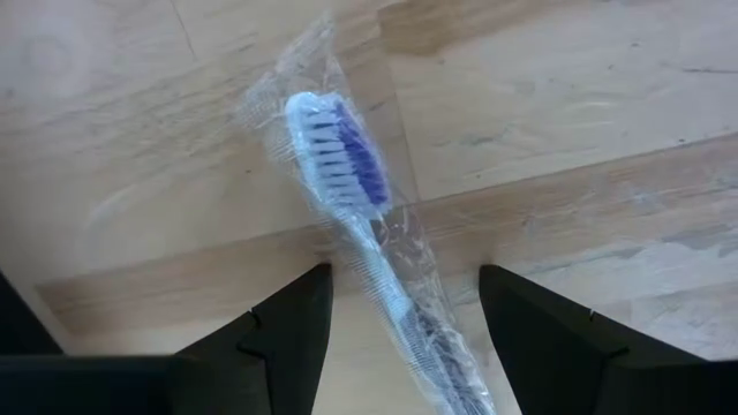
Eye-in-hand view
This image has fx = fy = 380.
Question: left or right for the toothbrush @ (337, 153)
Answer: left

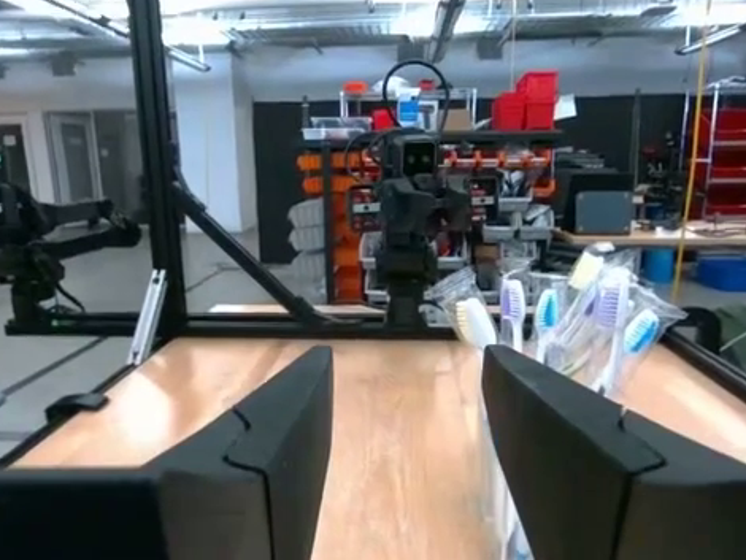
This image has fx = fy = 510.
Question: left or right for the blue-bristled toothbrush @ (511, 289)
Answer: right

